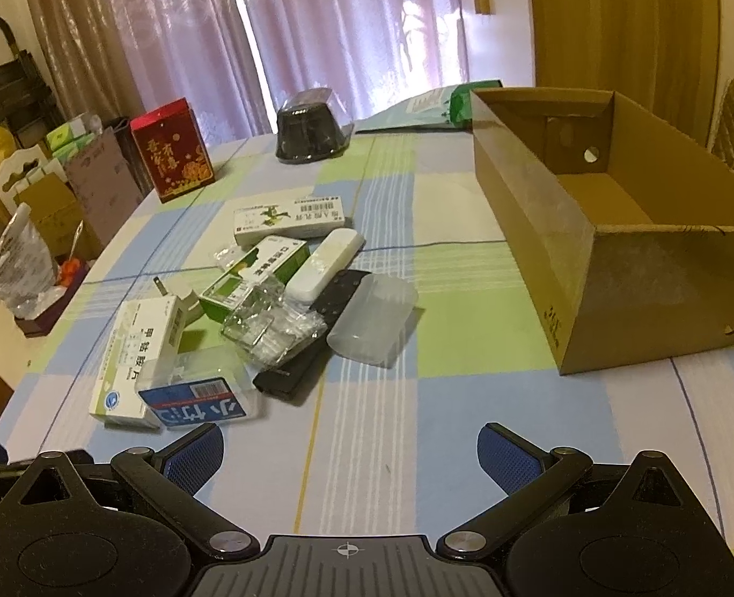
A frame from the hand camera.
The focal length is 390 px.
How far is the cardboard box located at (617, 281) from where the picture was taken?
The camera is separated from the cardboard box located at (617, 281) by 214 millimetres.

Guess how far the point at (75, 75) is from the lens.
From where the picture was taken, the point at (75, 75) is about 1340 millimetres away.

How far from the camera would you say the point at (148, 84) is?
In camera coordinates, the point at (148, 84) has a depth of 1383 millimetres.

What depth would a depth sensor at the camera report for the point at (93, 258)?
From where the picture was taken, the point at (93, 258) is about 1115 millimetres away.

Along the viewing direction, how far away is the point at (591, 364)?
Measured from the camera, the point at (591, 364) is 267 millimetres away.

